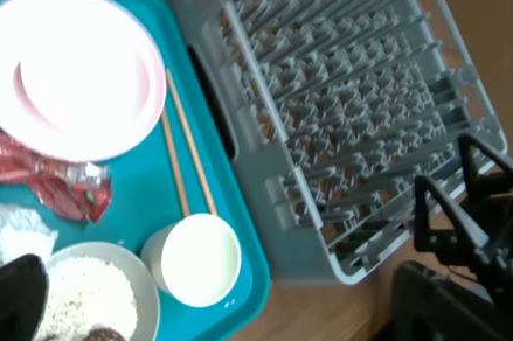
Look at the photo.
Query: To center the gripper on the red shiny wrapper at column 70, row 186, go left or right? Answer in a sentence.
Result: Relative to the gripper, the red shiny wrapper at column 70, row 186 is on the left.
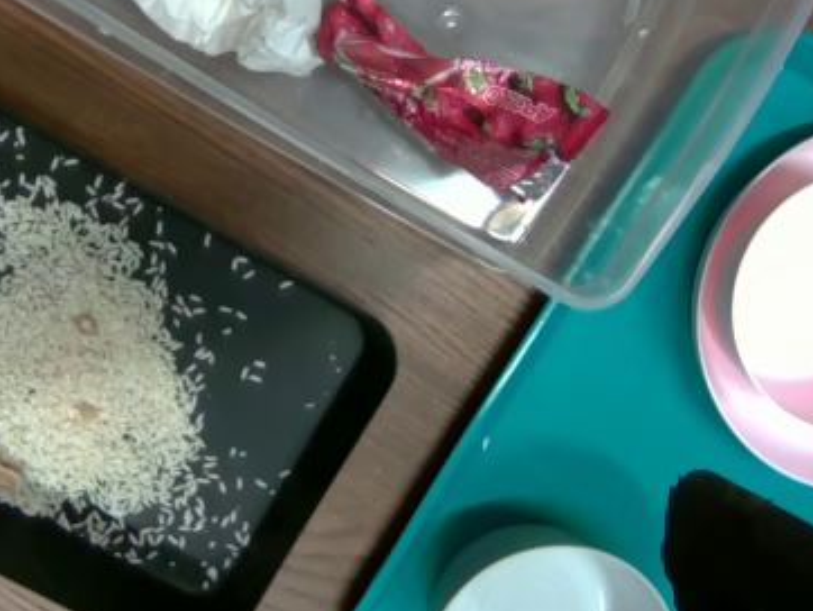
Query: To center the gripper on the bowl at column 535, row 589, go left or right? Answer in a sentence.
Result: Relative to the gripper, the bowl at column 535, row 589 is on the right.
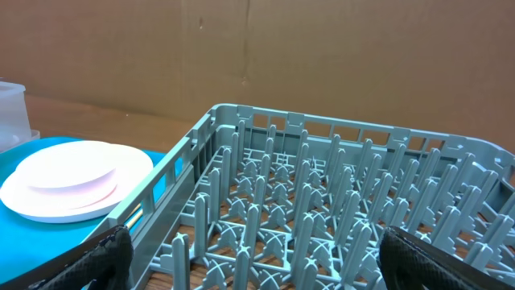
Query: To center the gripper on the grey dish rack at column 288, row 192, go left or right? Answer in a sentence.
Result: Relative to the gripper, the grey dish rack at column 288, row 192 is on the right.
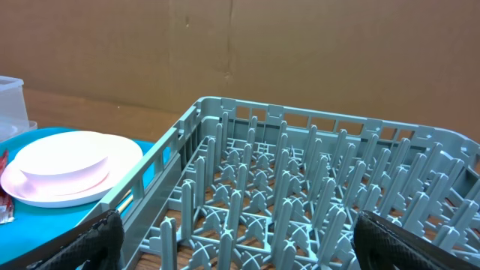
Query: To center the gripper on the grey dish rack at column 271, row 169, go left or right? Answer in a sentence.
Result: Relative to the gripper, the grey dish rack at column 271, row 169 is on the right.
